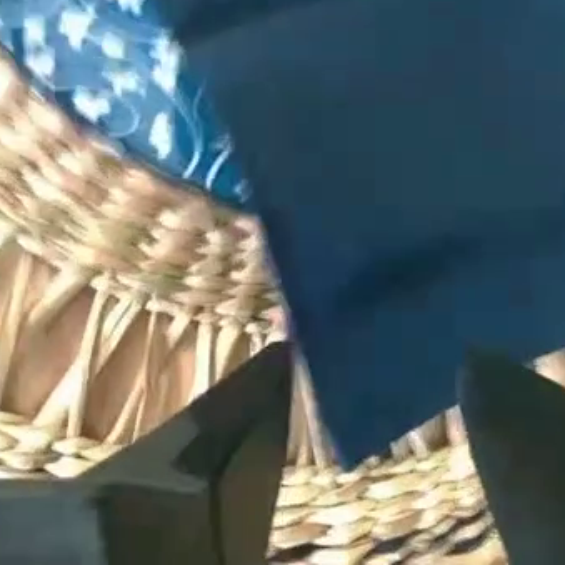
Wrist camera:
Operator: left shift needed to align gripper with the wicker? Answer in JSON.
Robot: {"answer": true}
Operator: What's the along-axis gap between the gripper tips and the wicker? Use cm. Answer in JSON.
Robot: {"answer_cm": 1.8}
